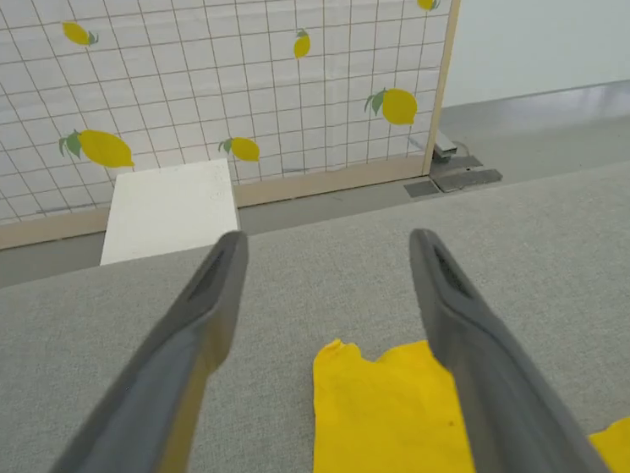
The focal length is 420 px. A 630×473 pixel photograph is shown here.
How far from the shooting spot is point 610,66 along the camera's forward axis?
116.6 centimetres

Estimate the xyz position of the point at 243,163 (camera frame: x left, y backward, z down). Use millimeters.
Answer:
(151, -864, -155)

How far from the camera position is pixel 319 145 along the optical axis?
880mm

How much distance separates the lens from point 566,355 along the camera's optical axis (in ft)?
0.896

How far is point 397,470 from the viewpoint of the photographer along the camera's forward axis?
0.225 metres

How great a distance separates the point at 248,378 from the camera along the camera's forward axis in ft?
0.889

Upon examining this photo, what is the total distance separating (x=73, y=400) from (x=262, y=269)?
158mm

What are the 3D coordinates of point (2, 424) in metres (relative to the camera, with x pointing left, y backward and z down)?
(0.198, -0.259, 0.119)

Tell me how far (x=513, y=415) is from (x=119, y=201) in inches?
31.72

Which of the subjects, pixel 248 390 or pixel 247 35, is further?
pixel 247 35

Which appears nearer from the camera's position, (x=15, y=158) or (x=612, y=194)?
(x=612, y=194)

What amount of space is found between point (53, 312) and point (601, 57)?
1425 millimetres

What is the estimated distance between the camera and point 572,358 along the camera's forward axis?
10.71 inches

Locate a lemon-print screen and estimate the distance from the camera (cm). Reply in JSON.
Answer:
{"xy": [111, 52], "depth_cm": 65.0}

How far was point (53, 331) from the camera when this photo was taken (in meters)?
0.310

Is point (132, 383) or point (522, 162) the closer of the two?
point (132, 383)

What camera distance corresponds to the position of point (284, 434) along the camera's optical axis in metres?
0.245

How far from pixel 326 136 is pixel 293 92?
0.128 metres
